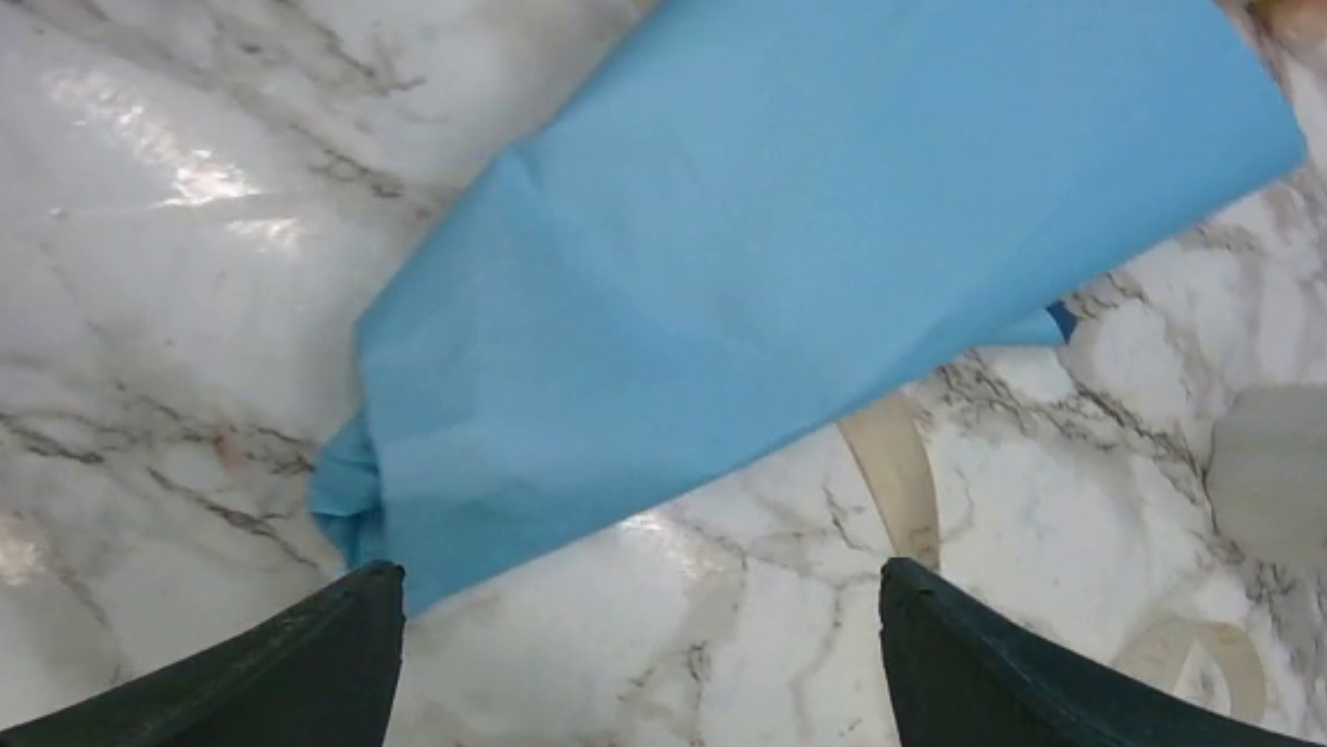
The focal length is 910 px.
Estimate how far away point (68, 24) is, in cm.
21.1
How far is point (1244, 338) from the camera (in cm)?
40.7
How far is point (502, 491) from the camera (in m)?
0.222
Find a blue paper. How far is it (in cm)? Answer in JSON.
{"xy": [902, 119], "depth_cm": 24.9}
